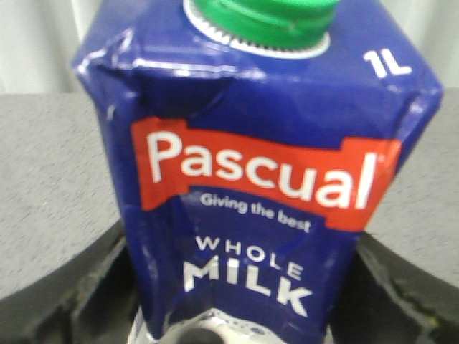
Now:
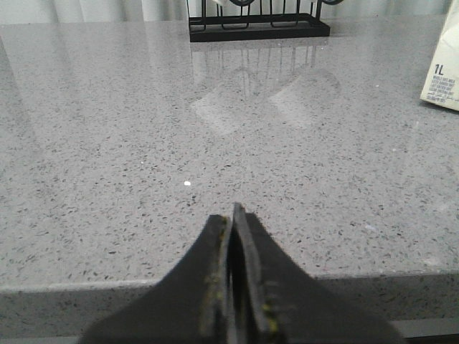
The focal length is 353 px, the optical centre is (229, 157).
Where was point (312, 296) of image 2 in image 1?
on the gripper
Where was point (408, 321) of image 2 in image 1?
out of view
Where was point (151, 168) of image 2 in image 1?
out of view
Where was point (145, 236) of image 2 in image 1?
out of view
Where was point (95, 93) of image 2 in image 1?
out of view
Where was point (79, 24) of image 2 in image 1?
[2, 93]
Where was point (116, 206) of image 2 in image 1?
out of view
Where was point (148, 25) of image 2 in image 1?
hidden
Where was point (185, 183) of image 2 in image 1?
out of view
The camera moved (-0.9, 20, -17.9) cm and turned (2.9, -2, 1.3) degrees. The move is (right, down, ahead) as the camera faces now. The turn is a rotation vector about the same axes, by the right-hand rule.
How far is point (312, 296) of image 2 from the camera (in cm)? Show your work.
Match in image 1: it moves with the camera, so can't triangulate
Estimated depth ≈ 6.6 cm
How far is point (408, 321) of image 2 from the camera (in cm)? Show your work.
Match in image 1: out of view, so can't triangulate
Estimated depth ≈ 18.3 cm
